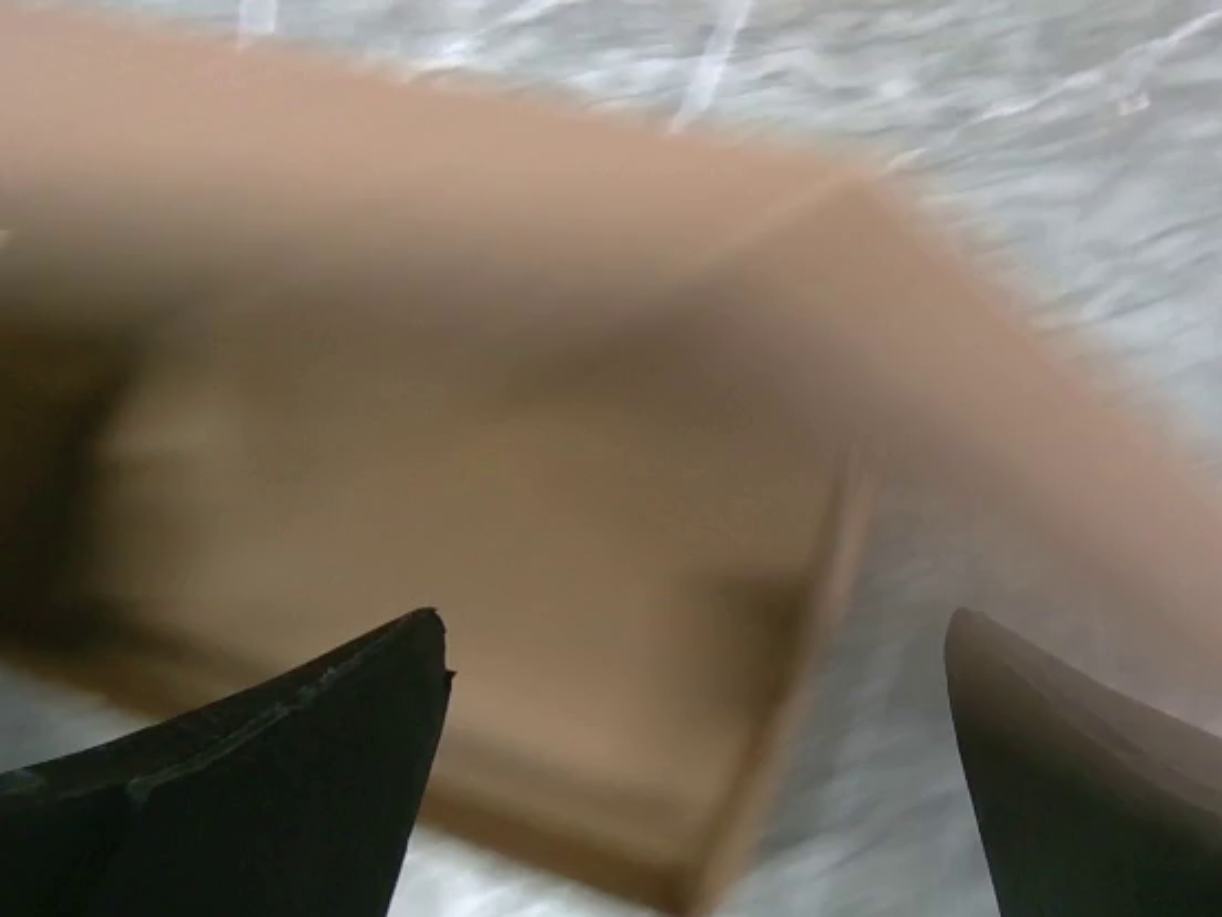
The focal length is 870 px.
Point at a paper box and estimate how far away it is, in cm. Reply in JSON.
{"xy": [523, 366], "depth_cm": 30.0}
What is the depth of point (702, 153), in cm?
32.0
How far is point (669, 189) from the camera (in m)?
0.317
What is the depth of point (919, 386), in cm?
28.9
